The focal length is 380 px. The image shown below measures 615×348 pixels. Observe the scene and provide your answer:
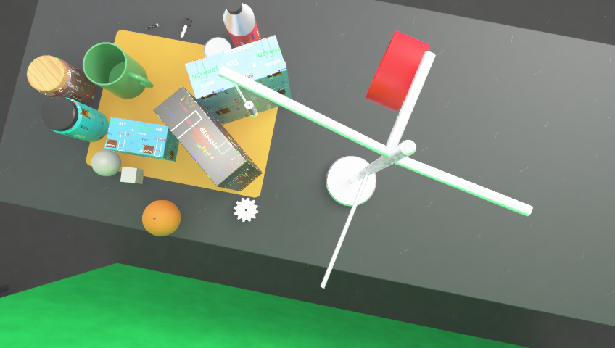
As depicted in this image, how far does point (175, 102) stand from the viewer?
2.072 feet

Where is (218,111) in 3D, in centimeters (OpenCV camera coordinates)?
(-17.4, -12.3, 74.8)

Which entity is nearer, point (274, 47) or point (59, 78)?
point (274, 47)

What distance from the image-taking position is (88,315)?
3.141 ft

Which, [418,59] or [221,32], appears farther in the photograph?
[221,32]

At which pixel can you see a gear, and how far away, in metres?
[244,212], 0.825 metres

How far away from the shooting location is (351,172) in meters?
0.829

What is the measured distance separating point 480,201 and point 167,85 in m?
0.740

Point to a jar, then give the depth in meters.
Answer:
(60,80), 0.743 meters

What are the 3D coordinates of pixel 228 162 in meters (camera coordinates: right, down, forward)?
(-0.129, -0.018, 0.623)

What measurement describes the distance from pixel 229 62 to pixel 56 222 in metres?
1.323

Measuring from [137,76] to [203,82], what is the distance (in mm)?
214

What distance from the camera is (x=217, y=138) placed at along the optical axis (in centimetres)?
62.6

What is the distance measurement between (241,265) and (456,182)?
125.8 cm

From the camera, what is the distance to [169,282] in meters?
1.410

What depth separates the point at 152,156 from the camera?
780mm

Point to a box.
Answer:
[246, 62]

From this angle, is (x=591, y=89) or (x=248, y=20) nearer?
(x=248, y=20)

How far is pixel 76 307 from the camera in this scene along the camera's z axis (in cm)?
99.3

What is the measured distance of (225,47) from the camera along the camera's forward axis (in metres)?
0.727
